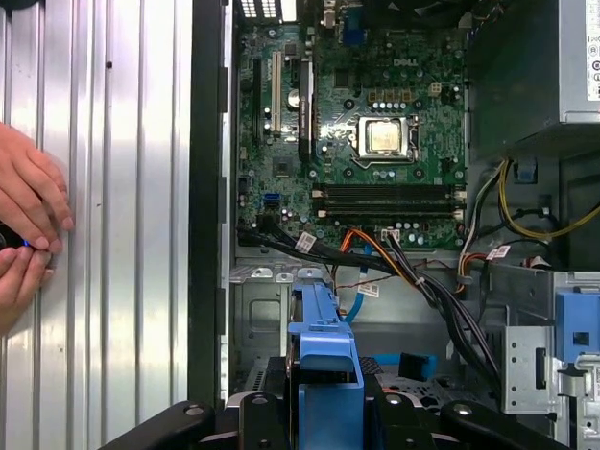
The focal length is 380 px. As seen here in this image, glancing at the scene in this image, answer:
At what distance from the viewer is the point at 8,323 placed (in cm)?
40.6

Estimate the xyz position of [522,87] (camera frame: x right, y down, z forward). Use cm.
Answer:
(18.7, -11.5, 31.9)

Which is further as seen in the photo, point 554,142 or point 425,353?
point 425,353

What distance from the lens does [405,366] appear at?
0.23m

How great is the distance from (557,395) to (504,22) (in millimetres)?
317

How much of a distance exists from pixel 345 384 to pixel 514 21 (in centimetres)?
35.7

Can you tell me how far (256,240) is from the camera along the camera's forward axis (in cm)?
39.1

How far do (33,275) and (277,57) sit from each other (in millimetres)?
356

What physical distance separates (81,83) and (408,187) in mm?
395

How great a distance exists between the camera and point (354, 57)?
41.9cm

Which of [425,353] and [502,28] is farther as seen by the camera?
[425,353]

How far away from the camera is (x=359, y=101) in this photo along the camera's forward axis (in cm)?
41.7

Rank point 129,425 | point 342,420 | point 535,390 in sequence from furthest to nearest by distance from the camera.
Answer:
point 129,425, point 535,390, point 342,420

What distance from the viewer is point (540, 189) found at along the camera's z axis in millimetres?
420

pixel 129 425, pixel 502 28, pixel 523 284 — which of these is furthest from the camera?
pixel 129 425

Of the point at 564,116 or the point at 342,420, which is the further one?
the point at 564,116

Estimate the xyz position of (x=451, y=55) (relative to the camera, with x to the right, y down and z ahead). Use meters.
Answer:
(0.166, -0.186, 0.418)

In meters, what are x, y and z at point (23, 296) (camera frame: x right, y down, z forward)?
(-0.295, 0.076, 0.398)

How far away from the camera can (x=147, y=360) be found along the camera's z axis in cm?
43.1

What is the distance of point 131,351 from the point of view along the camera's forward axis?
431mm

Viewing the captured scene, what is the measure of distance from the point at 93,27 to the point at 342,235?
1.247ft

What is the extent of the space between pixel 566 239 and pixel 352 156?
0.787ft

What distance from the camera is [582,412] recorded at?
0.26m
